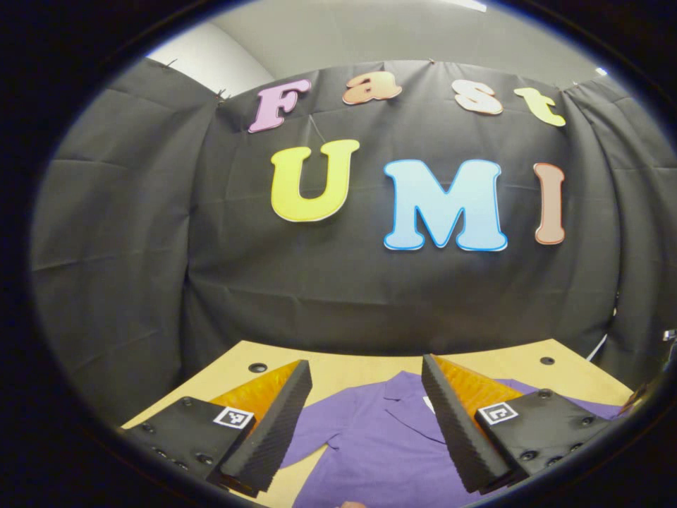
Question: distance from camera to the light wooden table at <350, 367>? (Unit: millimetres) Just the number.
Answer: 585

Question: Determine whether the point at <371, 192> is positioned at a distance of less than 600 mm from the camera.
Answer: no

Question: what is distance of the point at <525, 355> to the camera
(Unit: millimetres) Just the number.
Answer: 464

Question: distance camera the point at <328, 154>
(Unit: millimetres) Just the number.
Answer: 794

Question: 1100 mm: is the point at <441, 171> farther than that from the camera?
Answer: no

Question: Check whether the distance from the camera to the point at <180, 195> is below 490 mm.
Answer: no

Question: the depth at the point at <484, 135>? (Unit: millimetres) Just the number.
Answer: 603

